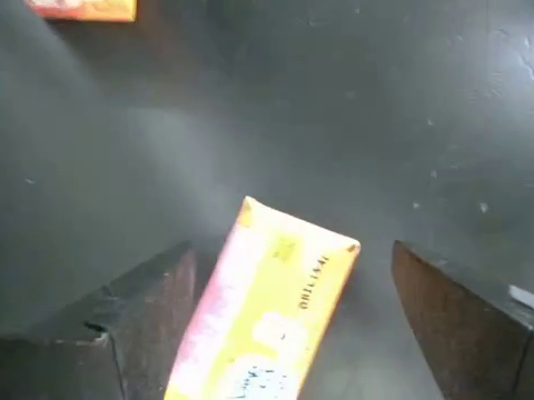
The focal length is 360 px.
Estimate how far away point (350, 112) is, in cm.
24.9
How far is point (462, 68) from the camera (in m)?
0.251
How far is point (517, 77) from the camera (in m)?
0.248
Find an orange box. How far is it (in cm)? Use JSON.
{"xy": [256, 328], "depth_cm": 10.8}
